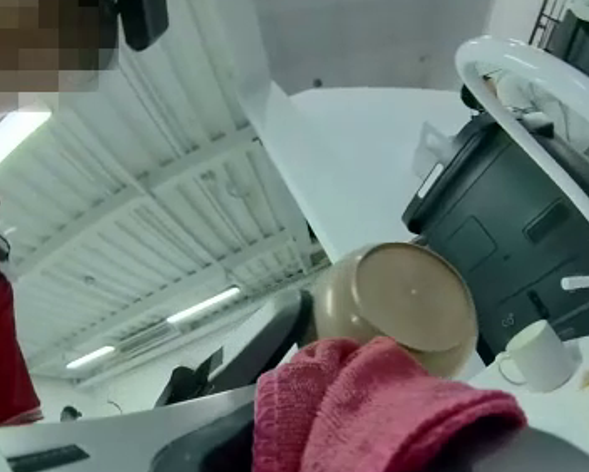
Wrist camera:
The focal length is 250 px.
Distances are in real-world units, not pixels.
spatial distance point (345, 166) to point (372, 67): 14 feet
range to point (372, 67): 14 feet
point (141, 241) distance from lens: 9 feet
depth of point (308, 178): 4 feet
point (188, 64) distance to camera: 5 feet
